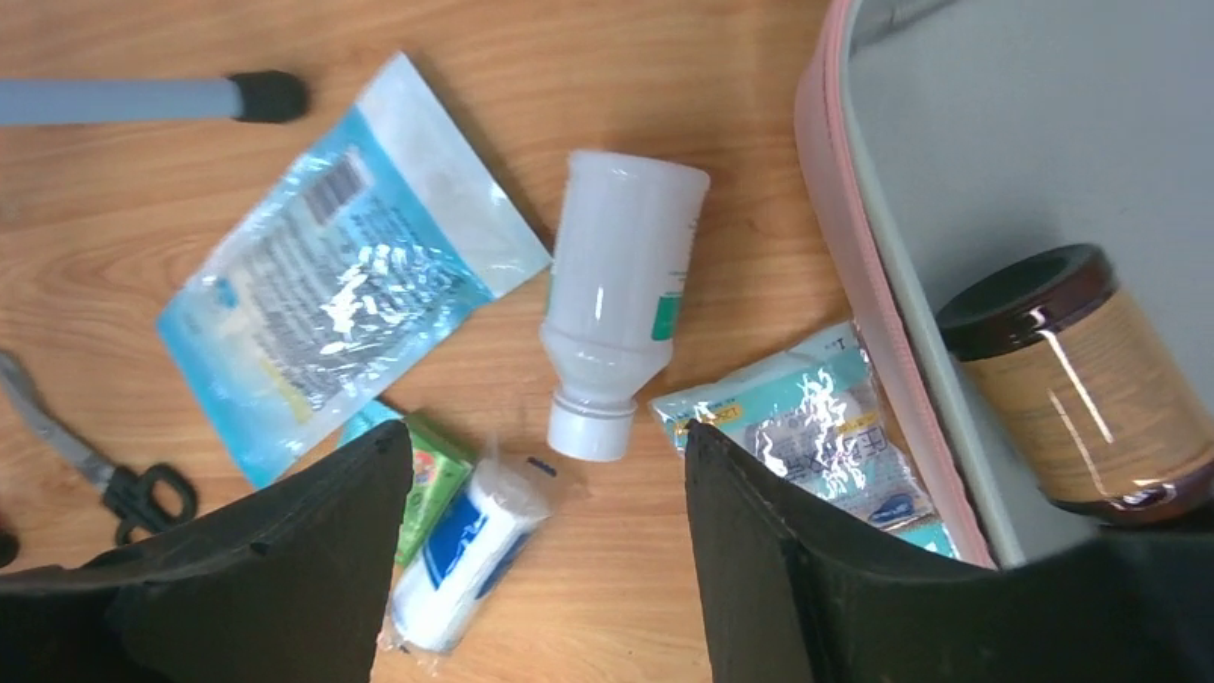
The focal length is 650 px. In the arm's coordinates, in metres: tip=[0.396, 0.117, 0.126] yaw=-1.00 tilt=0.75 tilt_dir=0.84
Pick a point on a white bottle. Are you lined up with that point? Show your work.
White bottle: pixel (632, 197)
Going straight down, the gripper lands at: (598, 384)
Error right in the image ≈ 0.012 m
Error up in the image ≈ 0.058 m
Image right, in the arm's axes = (cos(yaw), sin(yaw)) = (cos(-1.00), sin(-1.00)) = (0.540, -0.841)
Image up, in the arm's axes = (-sin(yaw), cos(yaw)) = (0.841, 0.540)
Move = error right × image right + error up × image up = 0.012 × (0.540, -0.841) + 0.058 × (0.841, 0.540) = (0.055, 0.021) m
Goal = tip + move = (0.396, 0.117) + (0.055, 0.021) = (0.451, 0.138) m
Length of the move = √(0.055² + 0.021²) = 0.059 m
Lined up (within 0.02 m)? 0.059 ≥ 0.02, so no
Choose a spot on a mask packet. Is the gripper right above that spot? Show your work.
Mask packet: pixel (383, 242)
Going straight down, the gripper lands at: (598, 384)
Error right in the image ≈ -0.088 m
Error up in the image ≈ 0.047 m
Image right, in the arm's axes = (cos(yaw), sin(yaw)) = (cos(-1.00), sin(-1.00)) = (0.540, -0.841)
Image up, in the arm's axes = (-sin(yaw), cos(yaw)) = (0.841, 0.540)
Move = error right × image right + error up × image up = -0.088 × (0.540, -0.841) + 0.047 × (0.841, 0.540) = (-0.008, 0.099) m
Goal = tip + move = (0.396, 0.117) + (-0.008, 0.099) = (0.388, 0.216) m
Length of the move = √((-0.008)² + 0.099²) = 0.099 m
Lined up (within 0.02 m)? 0.099 ≥ 0.02, so no
